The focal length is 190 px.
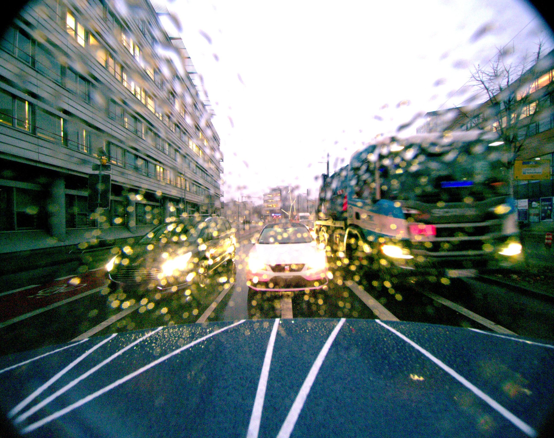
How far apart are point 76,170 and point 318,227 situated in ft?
47.4

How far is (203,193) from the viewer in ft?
114

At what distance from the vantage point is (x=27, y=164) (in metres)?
9.23

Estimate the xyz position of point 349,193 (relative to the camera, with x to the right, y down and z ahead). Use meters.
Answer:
(1.89, -0.72, 5.16)

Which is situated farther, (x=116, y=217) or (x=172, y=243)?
(x=116, y=217)

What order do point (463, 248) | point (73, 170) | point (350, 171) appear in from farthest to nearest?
1. point (73, 170)
2. point (350, 171)
3. point (463, 248)

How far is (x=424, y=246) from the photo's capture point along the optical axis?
3.48m

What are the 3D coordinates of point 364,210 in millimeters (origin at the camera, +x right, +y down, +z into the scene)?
(1858, -218, 4195)

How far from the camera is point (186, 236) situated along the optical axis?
6958 mm

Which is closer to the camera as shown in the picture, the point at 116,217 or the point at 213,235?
the point at 213,235

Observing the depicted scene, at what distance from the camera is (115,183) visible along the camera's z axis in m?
14.6

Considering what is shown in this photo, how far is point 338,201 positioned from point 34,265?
39.8ft

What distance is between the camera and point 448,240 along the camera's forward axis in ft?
11.2

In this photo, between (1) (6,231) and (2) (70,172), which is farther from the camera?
(2) (70,172)

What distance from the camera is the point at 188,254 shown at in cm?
424

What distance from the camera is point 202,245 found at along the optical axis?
199 inches

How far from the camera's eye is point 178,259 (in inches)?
159

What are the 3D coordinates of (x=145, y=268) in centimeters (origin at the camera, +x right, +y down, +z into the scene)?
(-252, 89, 369)

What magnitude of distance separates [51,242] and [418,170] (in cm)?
1724

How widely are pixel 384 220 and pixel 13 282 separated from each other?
15.4 metres

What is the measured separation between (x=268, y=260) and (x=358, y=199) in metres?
2.26

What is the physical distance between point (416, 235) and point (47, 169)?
16064 millimetres

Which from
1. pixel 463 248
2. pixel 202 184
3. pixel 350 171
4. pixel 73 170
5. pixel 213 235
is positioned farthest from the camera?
pixel 202 184
